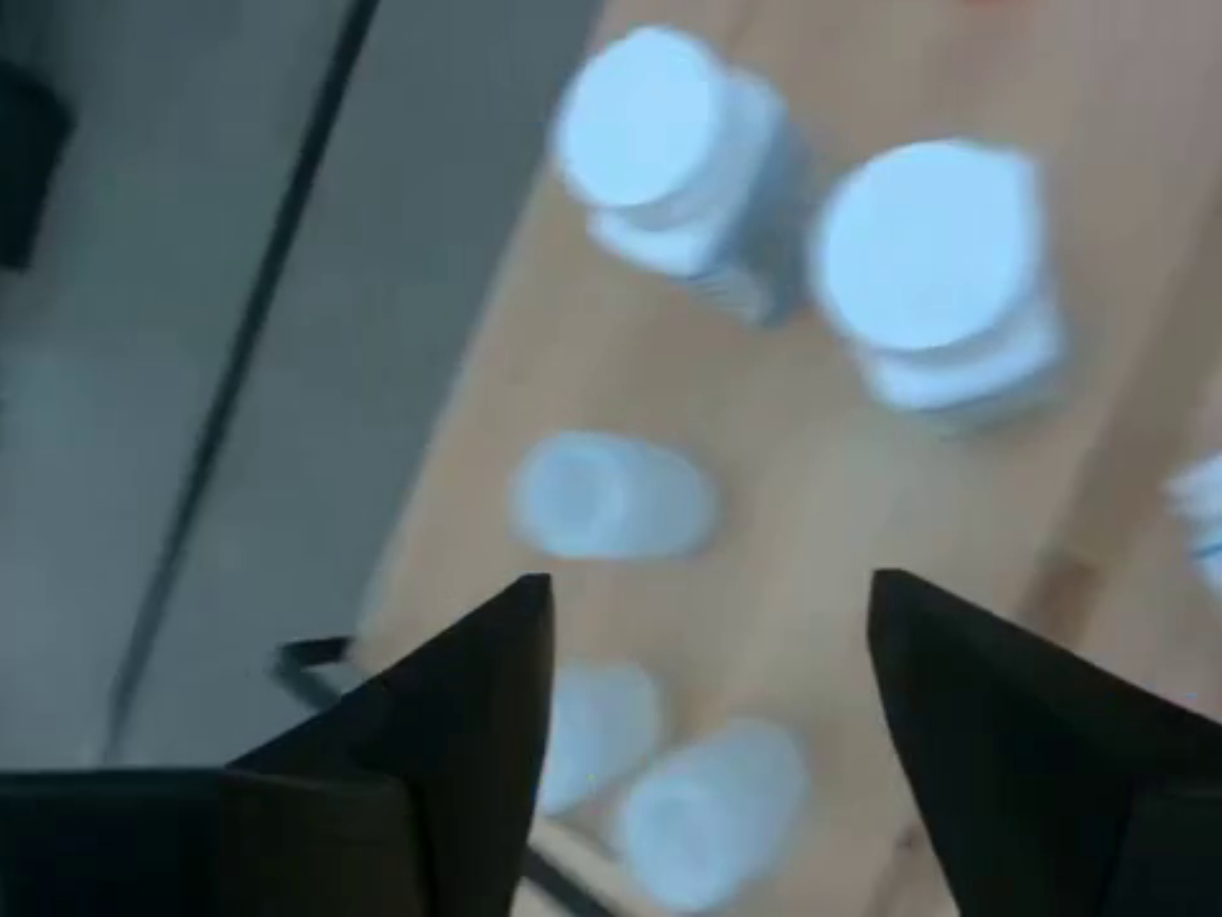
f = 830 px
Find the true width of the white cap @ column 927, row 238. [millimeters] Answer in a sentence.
A gripper closing on the white cap @ column 927, row 238 needs an opening of about 39 millimeters.
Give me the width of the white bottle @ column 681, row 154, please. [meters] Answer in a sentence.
For the white bottle @ column 681, row 154, the width is 0.049 meters.
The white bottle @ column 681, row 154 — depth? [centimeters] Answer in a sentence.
The white bottle @ column 681, row 154 appears at a camera distance of 17.0 centimeters.
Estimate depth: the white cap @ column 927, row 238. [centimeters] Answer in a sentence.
From where the picture was taken, the white cap @ column 927, row 238 is about 14.6 centimeters away.
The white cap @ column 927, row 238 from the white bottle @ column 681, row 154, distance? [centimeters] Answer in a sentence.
The white bottle @ column 681, row 154 lies at a distance from the white cap @ column 927, row 238 of about 5.4 centimeters.
